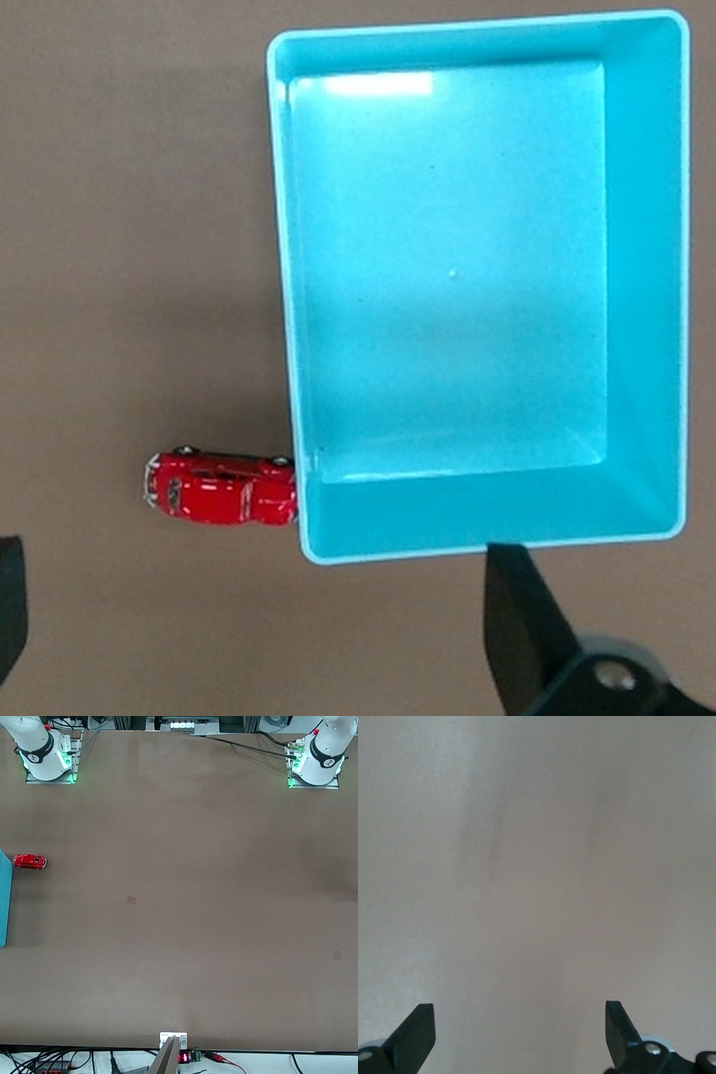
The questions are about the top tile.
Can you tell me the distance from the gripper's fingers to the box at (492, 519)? approximately 38.9 cm
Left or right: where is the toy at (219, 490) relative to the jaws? left
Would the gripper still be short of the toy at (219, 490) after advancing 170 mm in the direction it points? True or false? true
